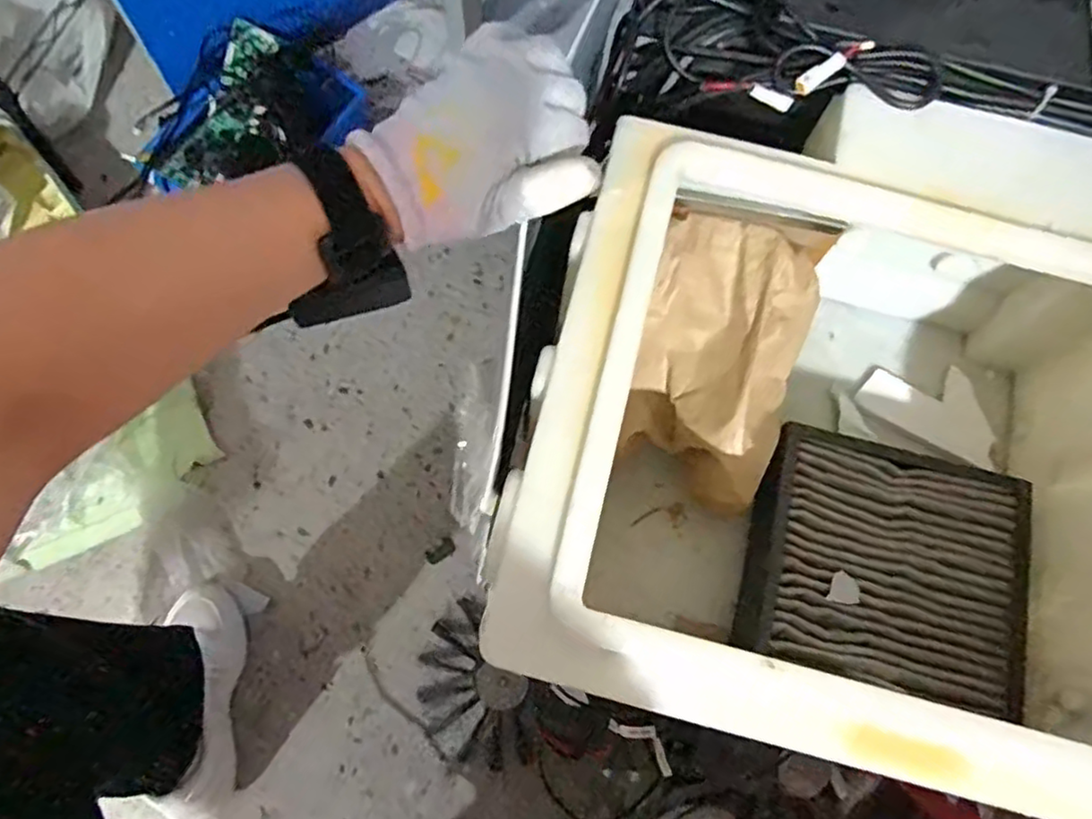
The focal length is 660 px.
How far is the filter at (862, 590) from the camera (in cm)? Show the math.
Opposite edges: (749, 534), (1028, 604)
Actual size ≈ 21.7 cm
Size in the image = √((1028 - 749)² + (604 - 534)²) = 288 px
Depth = focal length · actual size / size in the image = 660 · 21.7 / 288 = 49.7 cm
